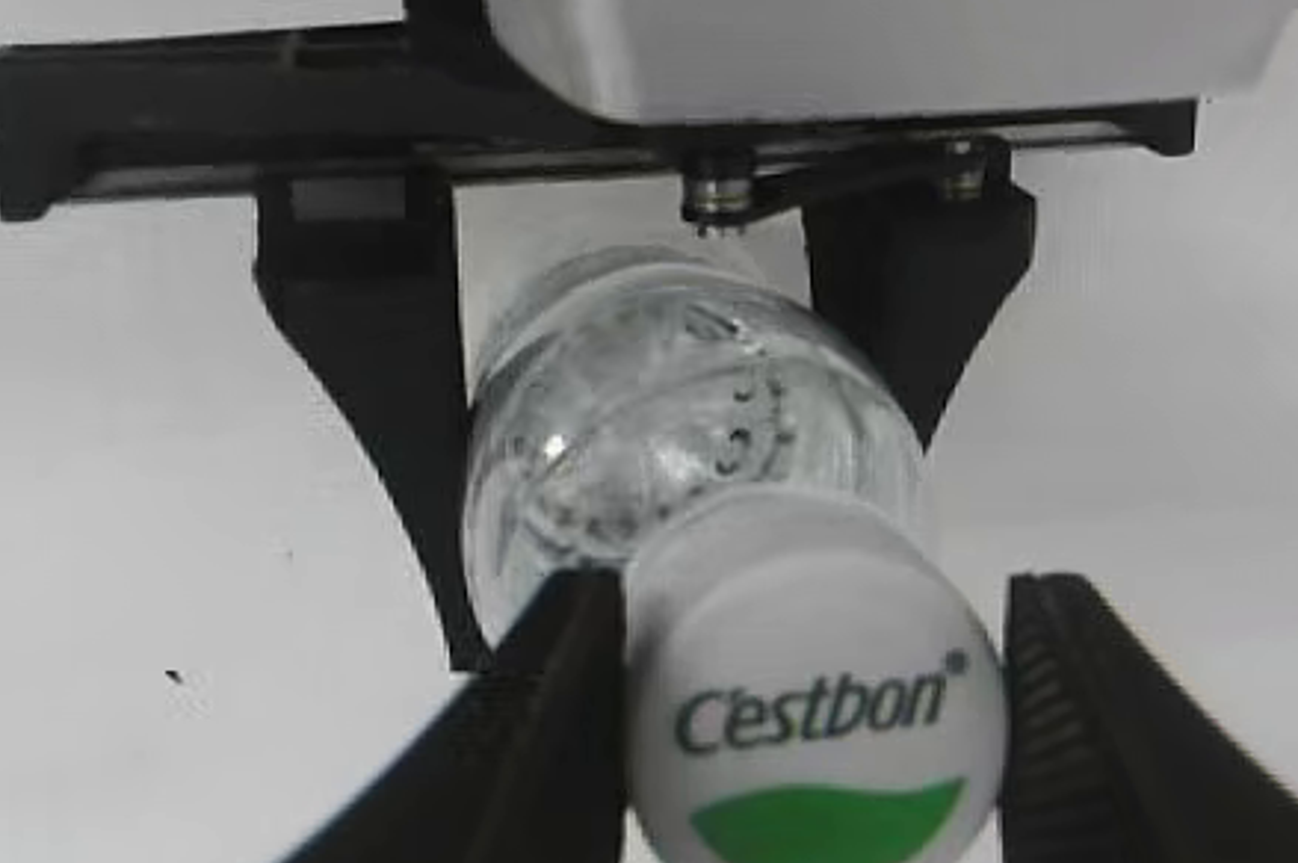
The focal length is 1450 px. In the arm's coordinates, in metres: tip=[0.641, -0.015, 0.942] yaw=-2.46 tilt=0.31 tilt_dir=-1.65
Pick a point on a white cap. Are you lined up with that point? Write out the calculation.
White cap: pixel (814, 746)
Going straight down, the gripper lands at: (821, 684)
Error right in the picture ≈ -0.004 m
Error up in the picture ≈ 0.000 m
Picture right, in the arm's axes = (cos(yaw), sin(yaw)) = (cos(-2.46), sin(-2.46)) = (-0.777, -0.630)
Picture up, in the arm's axes = (-sin(yaw), cos(yaw)) = (0.630, -0.777)
Move = error right * picture right + error up * picture up = -0.004 * (-0.777, -0.630) + 0.000 * (0.630, -0.777) = (0.003, 0.003) m
New position = tip + move = (0.641, -0.015) + (0.003, 0.003) = (0.644, -0.012) m
Distance to move = sqrt(0.003^2 + 0.003^2) = 0.004 m
Lined up (within 0.02 m)? 0.004 < 0.02, so yes
